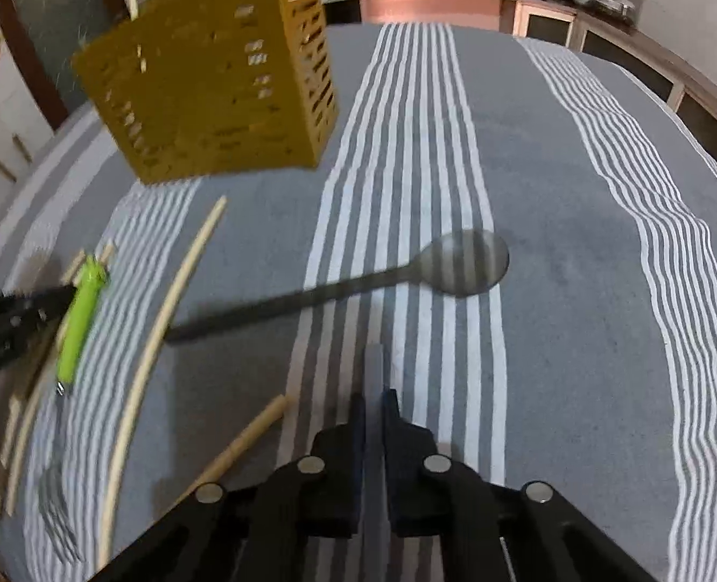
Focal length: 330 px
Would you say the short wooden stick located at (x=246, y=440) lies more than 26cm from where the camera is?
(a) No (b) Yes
(a)
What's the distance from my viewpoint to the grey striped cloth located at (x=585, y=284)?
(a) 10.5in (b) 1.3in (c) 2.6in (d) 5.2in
(d)
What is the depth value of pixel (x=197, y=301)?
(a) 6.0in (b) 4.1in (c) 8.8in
(a)
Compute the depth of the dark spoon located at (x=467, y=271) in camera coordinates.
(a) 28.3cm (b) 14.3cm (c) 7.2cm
(b)
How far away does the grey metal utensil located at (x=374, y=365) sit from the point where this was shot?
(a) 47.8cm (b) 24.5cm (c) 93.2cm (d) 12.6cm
(d)
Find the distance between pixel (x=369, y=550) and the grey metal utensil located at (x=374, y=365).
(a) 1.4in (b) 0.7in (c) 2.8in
(c)
